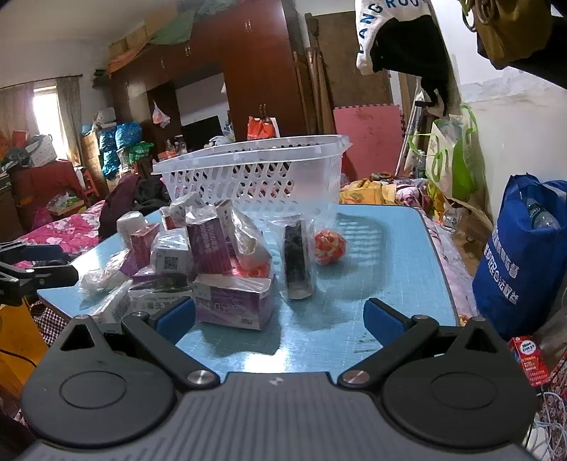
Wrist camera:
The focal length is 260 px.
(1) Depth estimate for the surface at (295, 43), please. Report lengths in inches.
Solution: 82.9 inches
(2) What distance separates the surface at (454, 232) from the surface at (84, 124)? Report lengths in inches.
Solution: 171.1 inches
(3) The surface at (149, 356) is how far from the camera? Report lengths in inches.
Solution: 2.6 inches
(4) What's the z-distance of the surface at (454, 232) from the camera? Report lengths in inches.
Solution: 34.7 inches
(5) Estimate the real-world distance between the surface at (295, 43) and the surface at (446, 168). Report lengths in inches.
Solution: 85.1 inches
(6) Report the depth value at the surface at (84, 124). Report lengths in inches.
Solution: 110.3 inches
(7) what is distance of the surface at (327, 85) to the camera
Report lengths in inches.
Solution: 98.0 inches
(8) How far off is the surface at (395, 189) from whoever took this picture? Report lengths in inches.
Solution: 43.0 inches
